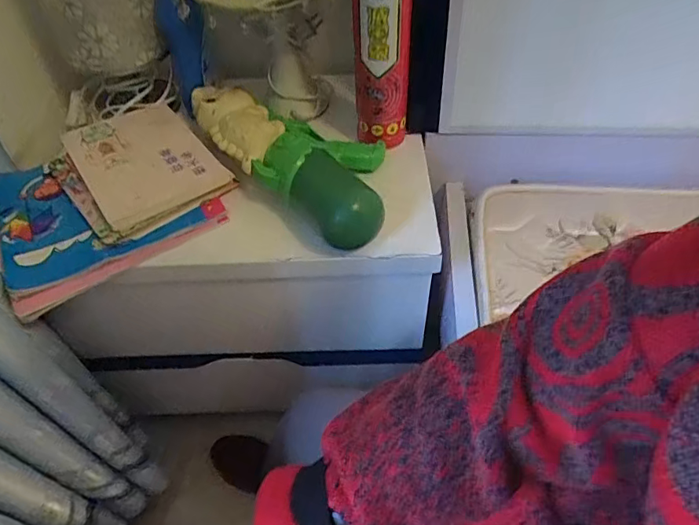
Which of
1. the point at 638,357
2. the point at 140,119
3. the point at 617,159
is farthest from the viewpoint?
the point at 617,159

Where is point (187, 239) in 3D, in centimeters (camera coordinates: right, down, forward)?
(-18.7, -2.7, 58.5)

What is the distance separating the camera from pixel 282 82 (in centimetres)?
68.2

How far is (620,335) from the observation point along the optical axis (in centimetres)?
22.3

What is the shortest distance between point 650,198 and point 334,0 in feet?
1.571

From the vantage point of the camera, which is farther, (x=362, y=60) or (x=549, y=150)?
(x=549, y=150)

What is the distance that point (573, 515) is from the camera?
0.337 m

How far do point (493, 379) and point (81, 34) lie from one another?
24.38 inches

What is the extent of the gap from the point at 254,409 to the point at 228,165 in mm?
437

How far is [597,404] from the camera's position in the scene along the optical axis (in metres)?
0.235

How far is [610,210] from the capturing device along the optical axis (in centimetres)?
67.1

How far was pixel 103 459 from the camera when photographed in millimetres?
657

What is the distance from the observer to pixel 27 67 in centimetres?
69.0

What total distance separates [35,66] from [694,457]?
0.824m

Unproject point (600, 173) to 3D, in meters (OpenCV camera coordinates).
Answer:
(0.370, -0.131, 0.749)

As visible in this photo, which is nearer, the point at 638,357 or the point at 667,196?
the point at 638,357

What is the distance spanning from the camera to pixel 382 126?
2.126ft

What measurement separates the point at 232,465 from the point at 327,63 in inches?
26.20

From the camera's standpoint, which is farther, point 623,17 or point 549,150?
point 549,150

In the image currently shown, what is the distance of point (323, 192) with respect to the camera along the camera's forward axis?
0.545 meters

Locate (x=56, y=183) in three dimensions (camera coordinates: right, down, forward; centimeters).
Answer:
(-35.7, -9.6, 62.1)

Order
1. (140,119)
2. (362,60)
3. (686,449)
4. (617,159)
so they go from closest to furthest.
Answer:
(686,449)
(362,60)
(140,119)
(617,159)

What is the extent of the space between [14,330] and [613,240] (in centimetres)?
67.9
